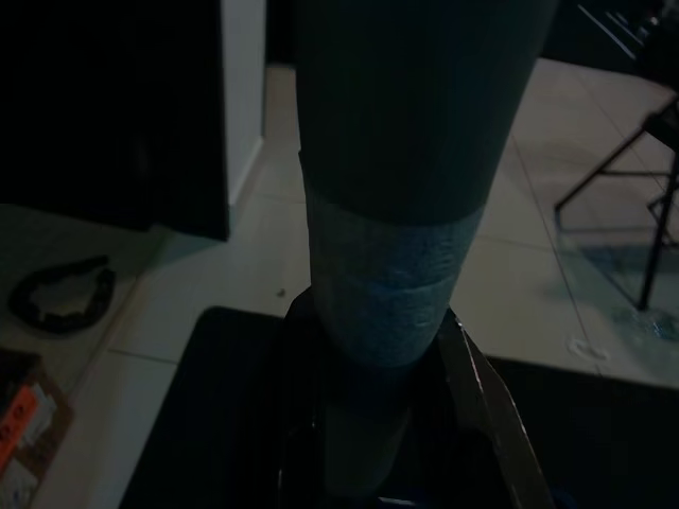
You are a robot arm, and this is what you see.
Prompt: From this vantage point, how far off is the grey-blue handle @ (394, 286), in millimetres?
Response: 57

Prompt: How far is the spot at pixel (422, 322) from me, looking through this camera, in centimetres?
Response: 6.4

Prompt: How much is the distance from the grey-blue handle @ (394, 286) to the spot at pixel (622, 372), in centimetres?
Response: 112.3

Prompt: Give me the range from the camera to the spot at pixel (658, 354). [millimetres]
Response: 1018

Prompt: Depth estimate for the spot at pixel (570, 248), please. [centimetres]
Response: 124.4

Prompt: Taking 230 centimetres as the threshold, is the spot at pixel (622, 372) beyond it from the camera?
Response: no

